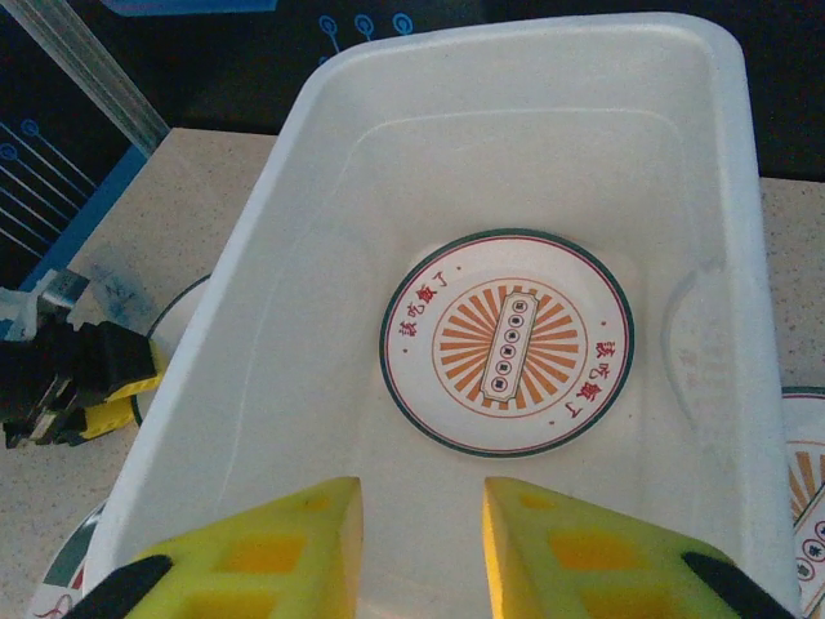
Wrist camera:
i wonder if the plate seen at x=505, y=353 is wider than 8.6 cm
True or false?

true

At what distance from the camera does the plastic bin seen at x=597, y=132 appear?

roughly 30.4 cm

Depth of the plate seen at x=505, y=353 from the viewer?

roughly 36.1 cm

If you stretched a string from the plastic bin seen at x=597, y=132 straight to the plate seen at x=505, y=353, how long would it be?

roughly 15.7 cm

